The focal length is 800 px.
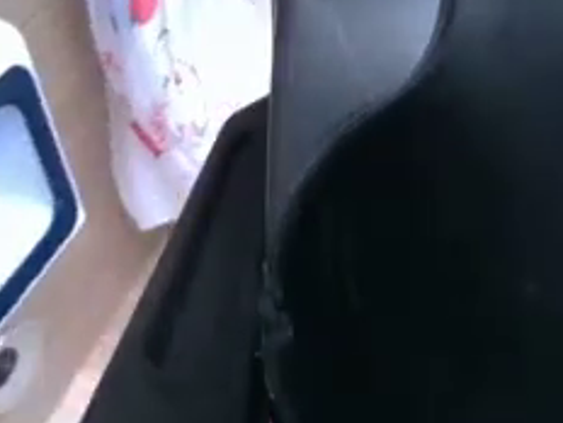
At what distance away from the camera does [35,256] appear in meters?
0.35

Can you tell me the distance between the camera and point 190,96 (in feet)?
1.52

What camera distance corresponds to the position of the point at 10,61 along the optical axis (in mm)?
311

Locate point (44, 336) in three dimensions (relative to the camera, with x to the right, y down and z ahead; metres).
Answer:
(-0.152, 0.080, 0.528)

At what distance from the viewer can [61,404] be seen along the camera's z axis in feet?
1.89

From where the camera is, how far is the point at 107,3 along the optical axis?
43.1 cm

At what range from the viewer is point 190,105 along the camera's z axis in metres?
0.47

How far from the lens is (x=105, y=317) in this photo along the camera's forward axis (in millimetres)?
611

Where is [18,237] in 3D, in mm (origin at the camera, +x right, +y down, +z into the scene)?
(-109, 10, 339)

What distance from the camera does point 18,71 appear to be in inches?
12.42

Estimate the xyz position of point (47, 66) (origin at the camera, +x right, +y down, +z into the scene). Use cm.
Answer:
(-12.7, -7.9, 43.7)

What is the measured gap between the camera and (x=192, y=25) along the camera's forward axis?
0.44 m
